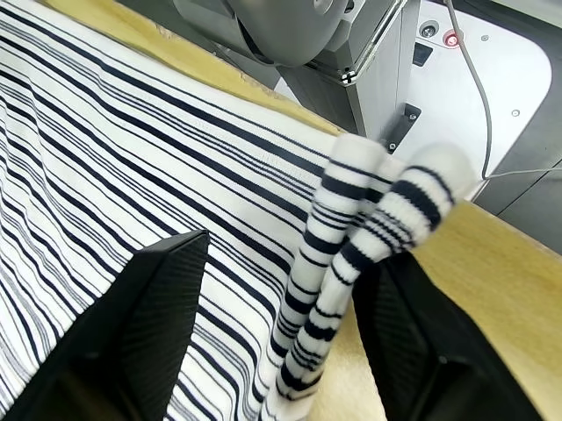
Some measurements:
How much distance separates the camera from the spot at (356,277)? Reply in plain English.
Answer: Seen from the camera, the spot at (356,277) lies at a depth of 7.0cm.
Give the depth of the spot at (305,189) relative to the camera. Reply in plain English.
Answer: From where the picture was taken, the spot at (305,189) is about 11.9cm away.
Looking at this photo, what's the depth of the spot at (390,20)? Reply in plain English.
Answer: The spot at (390,20) is at a depth of 25.0cm.
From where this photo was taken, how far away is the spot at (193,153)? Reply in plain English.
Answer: The camera sees the spot at (193,153) at a depth of 14.5cm.
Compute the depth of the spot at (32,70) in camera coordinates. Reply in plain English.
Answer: The depth of the spot at (32,70) is 19.5cm.
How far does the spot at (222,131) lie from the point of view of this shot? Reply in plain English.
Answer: Measured from the camera, the spot at (222,131) is 13.6cm away.
